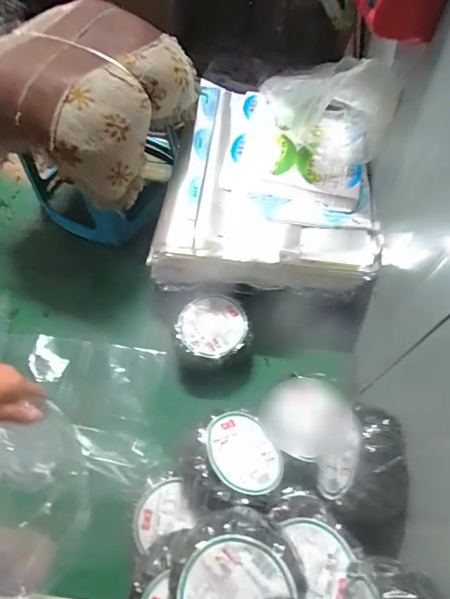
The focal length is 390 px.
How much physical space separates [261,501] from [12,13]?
5.306 ft

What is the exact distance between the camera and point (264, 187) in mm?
907

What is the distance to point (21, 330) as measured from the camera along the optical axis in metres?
0.96

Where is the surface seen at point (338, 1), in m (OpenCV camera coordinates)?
(0.372, -0.974, 1.283)

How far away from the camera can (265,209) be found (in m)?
0.89

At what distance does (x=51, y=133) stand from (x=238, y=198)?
40.5 centimetres

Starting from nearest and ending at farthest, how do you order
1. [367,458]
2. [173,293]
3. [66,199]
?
[367,458]
[173,293]
[66,199]

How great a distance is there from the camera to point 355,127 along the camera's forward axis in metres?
0.95

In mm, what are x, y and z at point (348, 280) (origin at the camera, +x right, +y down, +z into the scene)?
(277, -42, 879)

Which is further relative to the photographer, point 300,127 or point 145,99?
point 300,127

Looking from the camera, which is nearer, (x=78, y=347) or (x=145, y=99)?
(x=145, y=99)

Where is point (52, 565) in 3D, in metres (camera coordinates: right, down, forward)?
(-0.316, 0.486, 0.718)

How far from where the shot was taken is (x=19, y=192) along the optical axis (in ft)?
3.87

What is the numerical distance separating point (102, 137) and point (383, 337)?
68.1cm

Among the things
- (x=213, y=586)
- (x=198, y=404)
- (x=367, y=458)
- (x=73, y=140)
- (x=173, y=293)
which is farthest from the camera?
(x=173, y=293)

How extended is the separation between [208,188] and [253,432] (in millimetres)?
561

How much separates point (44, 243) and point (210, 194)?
1.709ft

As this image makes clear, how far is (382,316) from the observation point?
787 mm

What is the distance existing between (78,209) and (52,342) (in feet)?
1.27

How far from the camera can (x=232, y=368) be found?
860mm

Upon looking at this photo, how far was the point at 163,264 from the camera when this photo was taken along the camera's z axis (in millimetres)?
925

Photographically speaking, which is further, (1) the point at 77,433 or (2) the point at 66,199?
(2) the point at 66,199

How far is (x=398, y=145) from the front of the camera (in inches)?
32.20
